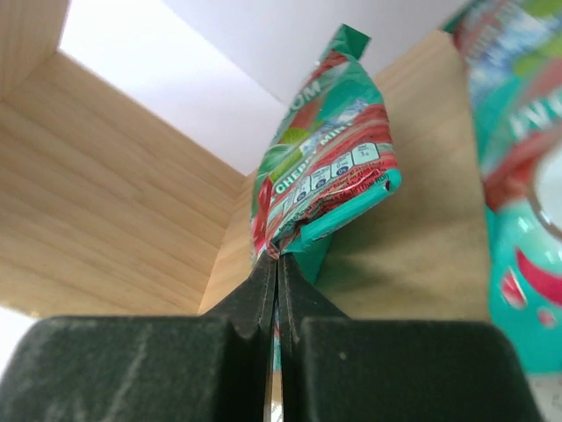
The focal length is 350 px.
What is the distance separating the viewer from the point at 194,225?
31.3 centimetres

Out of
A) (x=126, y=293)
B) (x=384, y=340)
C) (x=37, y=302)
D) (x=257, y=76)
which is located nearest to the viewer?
(x=384, y=340)

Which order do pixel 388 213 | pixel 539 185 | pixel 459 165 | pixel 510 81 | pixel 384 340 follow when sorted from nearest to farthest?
pixel 384 340, pixel 539 185, pixel 510 81, pixel 459 165, pixel 388 213

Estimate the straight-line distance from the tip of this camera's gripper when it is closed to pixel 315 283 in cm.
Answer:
4.2

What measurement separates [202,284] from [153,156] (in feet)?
0.405

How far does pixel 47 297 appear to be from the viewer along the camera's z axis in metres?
0.223

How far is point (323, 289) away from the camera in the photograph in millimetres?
174

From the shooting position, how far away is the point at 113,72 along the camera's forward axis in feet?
1.497

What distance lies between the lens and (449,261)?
12.5cm

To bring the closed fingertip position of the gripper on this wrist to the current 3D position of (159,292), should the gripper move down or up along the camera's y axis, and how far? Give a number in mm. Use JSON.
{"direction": "down", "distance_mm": 42}

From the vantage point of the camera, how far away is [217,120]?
53.0 centimetres

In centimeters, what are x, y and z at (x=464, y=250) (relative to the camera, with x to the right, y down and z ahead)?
(6.5, 1.3, 12.2)

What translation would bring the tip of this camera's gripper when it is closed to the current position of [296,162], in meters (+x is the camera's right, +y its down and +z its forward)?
(0.008, -0.042, 0.004)

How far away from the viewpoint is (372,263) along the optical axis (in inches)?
6.13

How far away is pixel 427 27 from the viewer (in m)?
0.393

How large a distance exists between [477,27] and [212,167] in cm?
25.8

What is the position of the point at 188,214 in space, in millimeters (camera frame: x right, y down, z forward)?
(-84, -1, 313)

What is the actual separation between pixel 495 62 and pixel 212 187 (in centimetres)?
26.3

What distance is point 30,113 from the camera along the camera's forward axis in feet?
0.846

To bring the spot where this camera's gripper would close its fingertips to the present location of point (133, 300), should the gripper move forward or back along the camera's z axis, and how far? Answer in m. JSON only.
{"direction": "forward", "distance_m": 0.108}

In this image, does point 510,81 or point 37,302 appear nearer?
point 510,81

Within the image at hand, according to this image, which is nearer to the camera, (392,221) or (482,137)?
(482,137)

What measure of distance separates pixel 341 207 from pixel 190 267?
8.18 inches

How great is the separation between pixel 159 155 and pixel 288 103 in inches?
13.07

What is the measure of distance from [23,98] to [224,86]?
32.3 centimetres

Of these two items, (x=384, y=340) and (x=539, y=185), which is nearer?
(x=384, y=340)

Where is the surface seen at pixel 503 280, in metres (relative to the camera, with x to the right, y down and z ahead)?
(0.060, 0.018, 0.093)
